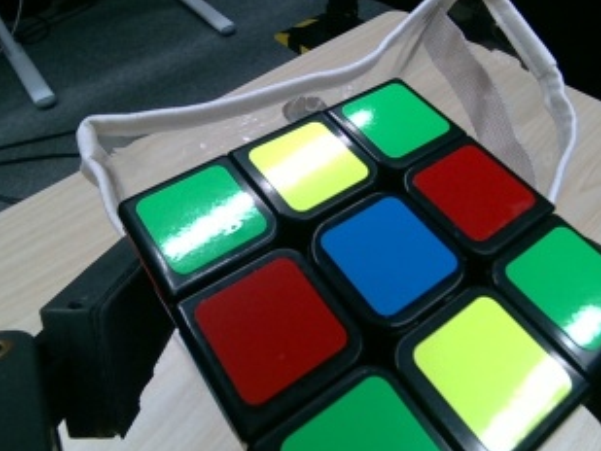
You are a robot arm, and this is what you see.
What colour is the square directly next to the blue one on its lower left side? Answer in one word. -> Red
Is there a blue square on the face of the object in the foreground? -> Yes, there is.
Checking: how far is the puzzle cube at pixel (386, 275) from point (489, 80)? -> Approximately 24.0 cm
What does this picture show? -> A puzzle cube with green, red, yellow and blue squares is seen close up above a light wooden table, with a clear, white-edged bag or case behind it.
Distance to point (570, 123) exceeds distance to point (343, 335) by how much? -> Approximately 14.4 cm
How far from point (553, 127) is point (421, 26)? -> Approximately 28.0 cm
The puzzle cube at pixel (386, 275) is how far from the camera? -> Approximately 6.5 cm
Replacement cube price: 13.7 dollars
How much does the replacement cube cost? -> 13.7 dollars
